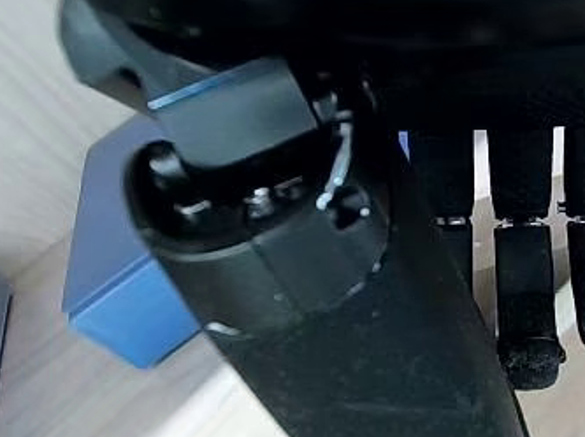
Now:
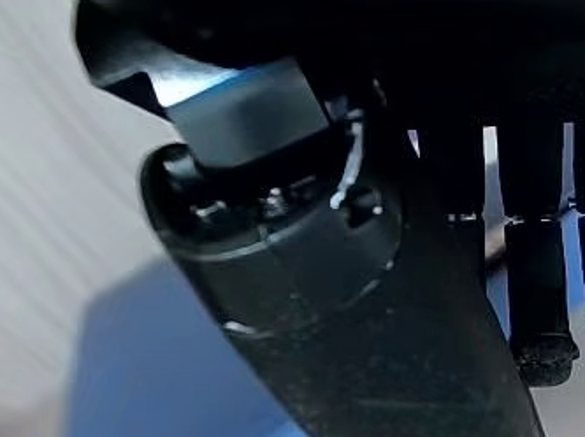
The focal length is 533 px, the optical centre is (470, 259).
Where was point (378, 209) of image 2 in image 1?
on the gripper
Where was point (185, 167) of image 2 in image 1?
on the gripper
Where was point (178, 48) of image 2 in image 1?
on the gripper
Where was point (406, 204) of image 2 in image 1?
on the gripper
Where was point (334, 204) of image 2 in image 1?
moved
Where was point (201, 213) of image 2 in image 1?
on the gripper
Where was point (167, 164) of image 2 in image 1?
on the gripper
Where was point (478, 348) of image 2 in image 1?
on the gripper
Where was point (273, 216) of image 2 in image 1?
on the gripper
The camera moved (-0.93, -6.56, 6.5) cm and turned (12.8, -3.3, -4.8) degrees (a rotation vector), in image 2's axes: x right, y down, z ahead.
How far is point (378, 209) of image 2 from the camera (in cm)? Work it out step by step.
In image 1: it moves with the camera, so can't triangulate
Estimated depth ≈ 5.9 cm
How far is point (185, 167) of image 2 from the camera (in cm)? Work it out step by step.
In image 1: it moves with the camera, so can't triangulate
Estimated depth ≈ 5.8 cm
